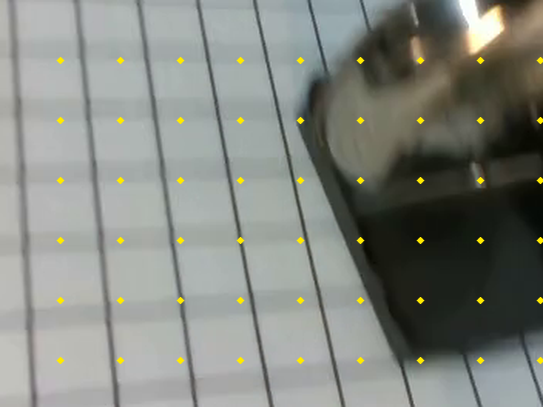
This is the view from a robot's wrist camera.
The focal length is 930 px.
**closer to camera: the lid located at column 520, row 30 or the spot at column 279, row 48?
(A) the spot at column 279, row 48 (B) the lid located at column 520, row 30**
(B) the lid located at column 520, row 30

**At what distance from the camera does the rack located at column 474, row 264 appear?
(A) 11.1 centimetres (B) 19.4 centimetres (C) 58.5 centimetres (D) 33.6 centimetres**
(C) 58.5 centimetres

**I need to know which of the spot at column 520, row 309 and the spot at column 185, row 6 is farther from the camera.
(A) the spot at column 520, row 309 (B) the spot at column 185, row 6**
(B) the spot at column 185, row 6

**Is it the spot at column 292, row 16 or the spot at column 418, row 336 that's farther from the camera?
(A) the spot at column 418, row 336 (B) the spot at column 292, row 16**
(B) the spot at column 292, row 16

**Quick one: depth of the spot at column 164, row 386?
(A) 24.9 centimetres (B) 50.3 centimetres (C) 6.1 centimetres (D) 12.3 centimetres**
(B) 50.3 centimetres

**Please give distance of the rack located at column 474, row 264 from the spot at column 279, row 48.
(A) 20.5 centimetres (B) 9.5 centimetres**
(A) 20.5 centimetres

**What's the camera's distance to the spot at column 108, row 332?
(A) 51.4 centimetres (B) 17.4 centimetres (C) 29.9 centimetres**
(A) 51.4 centimetres

